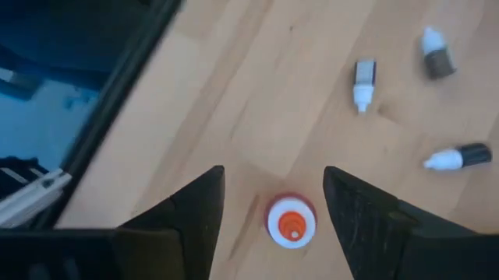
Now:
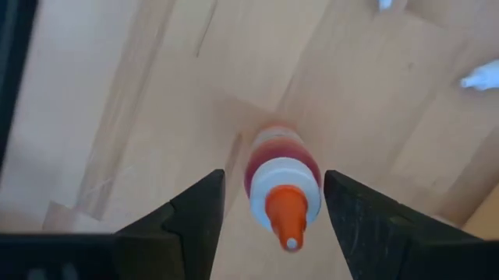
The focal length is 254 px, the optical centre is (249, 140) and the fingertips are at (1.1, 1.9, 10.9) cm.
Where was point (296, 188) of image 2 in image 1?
[298, 213]
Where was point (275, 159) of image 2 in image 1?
[284, 198]
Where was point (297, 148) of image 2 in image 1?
[300, 195]
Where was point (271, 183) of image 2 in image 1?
[282, 210]
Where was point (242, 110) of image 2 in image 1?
[261, 177]
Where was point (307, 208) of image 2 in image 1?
[306, 225]
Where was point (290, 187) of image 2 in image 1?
[294, 212]
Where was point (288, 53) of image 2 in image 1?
[296, 138]
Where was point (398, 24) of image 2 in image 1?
[374, 123]
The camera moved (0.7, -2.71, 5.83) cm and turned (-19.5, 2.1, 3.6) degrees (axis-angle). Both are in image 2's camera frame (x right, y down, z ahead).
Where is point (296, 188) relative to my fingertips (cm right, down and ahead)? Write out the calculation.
Same point in image 1: (298, 213)
Lens distortion: small
Corrected for the turn = (298, 213) rotated by (19.5, -2.1, -3.6) degrees = (288, 122)
Shift in y = 122 - 188 = -66 px
Pixels from centre = 122 - 140 = -18 px
Depth = (focal length · move down - pixels from centre · move ahead) / shift = (254 · (-2.71) - (-18) · 5.83) / (-66) = (-688.34 - (-104.94)) / (-66) = -583.4 / (-66) = 8.8 cm
Right of the camera = (x - centre x) · depth / focal length = (296 - 249) · 8.8 / 254 = 1.6 cm
Down from the camera = (y - centre y) · depth / focal length = (188 - 140) · 8.8 / 254 = 1.7 cm
Offset = (right, down, depth) - fingertips = (1.6, 1.7, 8.8) - (1.1, 1.9, 10.9) = (0.5, -0.2, -2.1) cm
Between the fingers? yes
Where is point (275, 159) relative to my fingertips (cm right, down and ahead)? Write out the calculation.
Same point in image 1: (284, 198)
Lens distortion: small
Corrected for the turn = (284, 198) rotated by (19.5, -2.1, -3.6) degrees = (275, 108)
Shift in y = 108 - 159 = -51 px
Pixels from centre = 108 - 140 = -32 px
Depth = (focal length · move down - pixels from centre · move ahead) / shift = (254 · (-2.71) - (-32) · 5.83) / (-51) = (-688.34 - (-186.56)) / (-51) = -501.78 / (-51) = 9.8 cm
Right of the camera = (x - centre x) · depth / focal length = (275 - 249) · 9.8 / 254 = 1.0 cm
Down from the camera = (y - centre y) · depth / focal length = (159 - 140) · 9.8 / 254 = 0.7 cm
Offset = (right, down, depth) - fingertips = (1.0, 0.7, 9.8) - (1.1, 1.9, 10.9) = (-0.1, -1.2, -1.1) cm
Between the fingers? maybe
